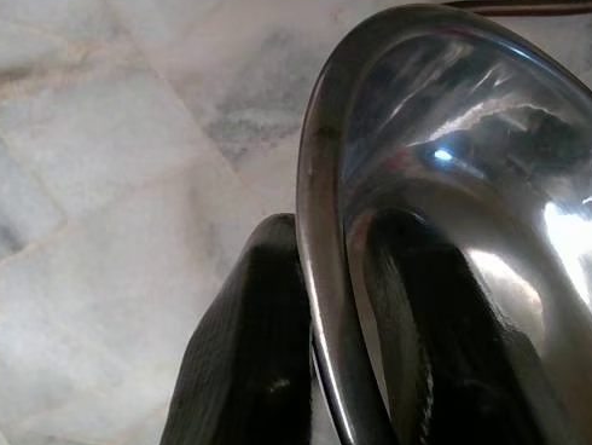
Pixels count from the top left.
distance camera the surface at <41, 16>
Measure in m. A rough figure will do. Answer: 0.76 meters
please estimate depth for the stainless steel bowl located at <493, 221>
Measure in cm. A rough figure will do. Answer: 17 centimeters
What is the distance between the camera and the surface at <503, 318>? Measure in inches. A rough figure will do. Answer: 3 inches
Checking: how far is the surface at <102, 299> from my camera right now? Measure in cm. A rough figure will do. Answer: 70 centimeters
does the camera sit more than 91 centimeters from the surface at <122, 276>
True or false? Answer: false
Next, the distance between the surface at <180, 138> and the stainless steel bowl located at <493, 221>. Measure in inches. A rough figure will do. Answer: 24 inches
